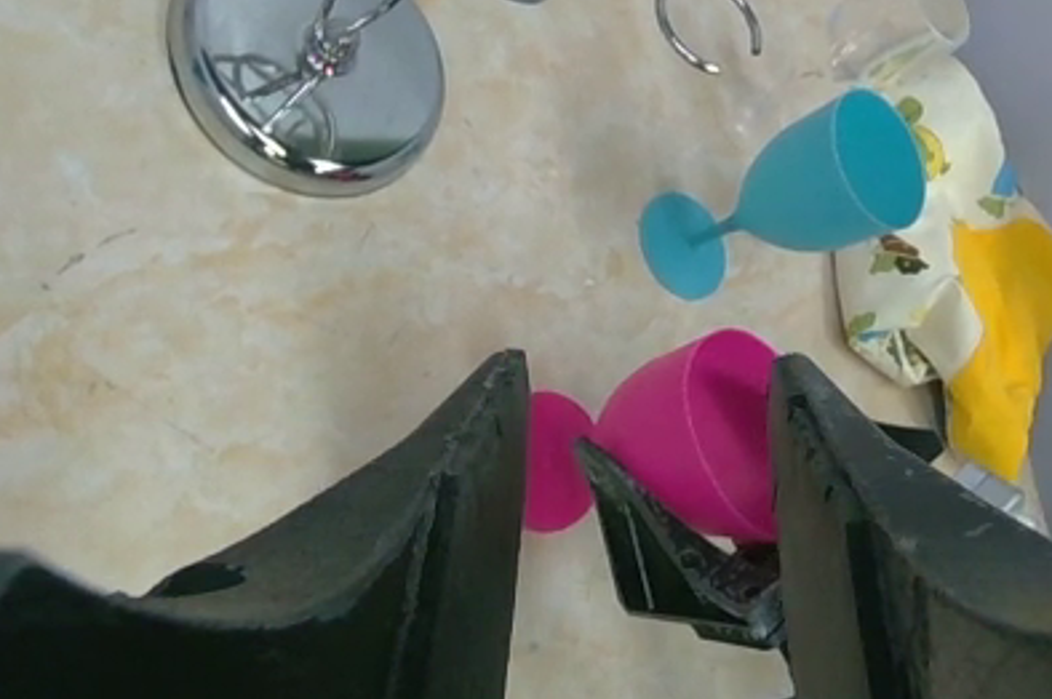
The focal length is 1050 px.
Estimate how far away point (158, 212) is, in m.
0.479
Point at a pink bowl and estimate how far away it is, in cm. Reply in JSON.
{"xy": [682, 425], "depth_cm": 42.5}
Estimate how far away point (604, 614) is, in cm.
56.8
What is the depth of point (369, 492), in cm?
9.6
